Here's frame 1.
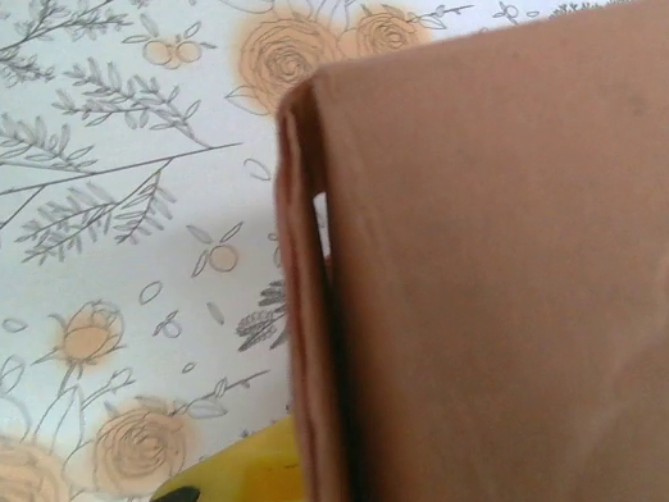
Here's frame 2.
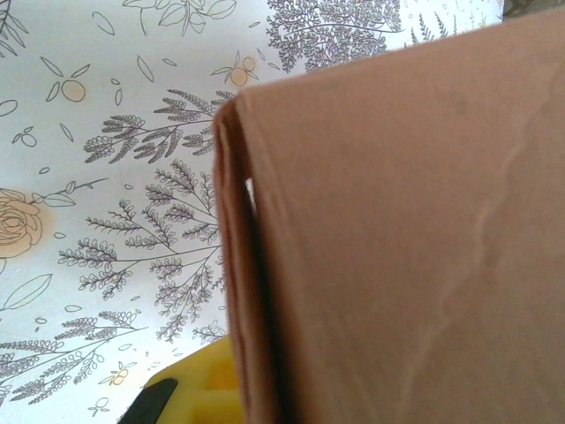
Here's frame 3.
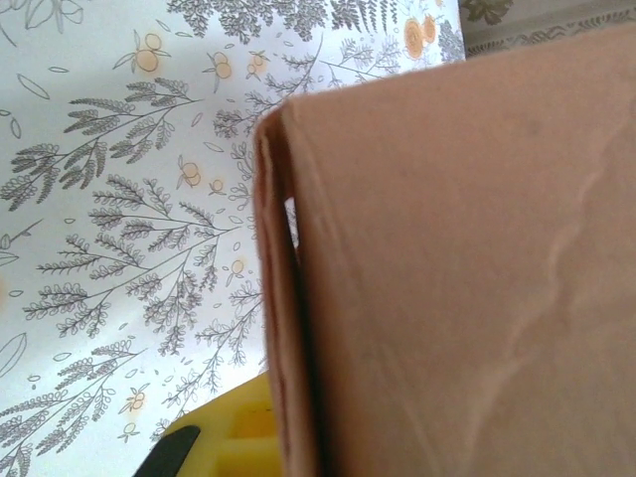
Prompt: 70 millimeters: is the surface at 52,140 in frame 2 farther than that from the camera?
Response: yep

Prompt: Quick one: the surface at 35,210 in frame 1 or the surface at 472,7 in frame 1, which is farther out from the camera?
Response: surface at 472,7 in frame 1

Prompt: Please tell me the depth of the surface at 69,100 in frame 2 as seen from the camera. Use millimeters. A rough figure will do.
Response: 151

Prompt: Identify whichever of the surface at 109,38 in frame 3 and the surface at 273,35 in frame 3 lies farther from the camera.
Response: surface at 273,35 in frame 3

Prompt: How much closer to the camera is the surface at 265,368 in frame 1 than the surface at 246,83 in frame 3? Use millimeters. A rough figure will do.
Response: 80

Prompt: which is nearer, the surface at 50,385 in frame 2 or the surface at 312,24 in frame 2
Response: surface at 50,385 in frame 2

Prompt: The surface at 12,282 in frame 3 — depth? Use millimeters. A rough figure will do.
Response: 166

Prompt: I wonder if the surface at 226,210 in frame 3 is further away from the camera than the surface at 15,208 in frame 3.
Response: yep

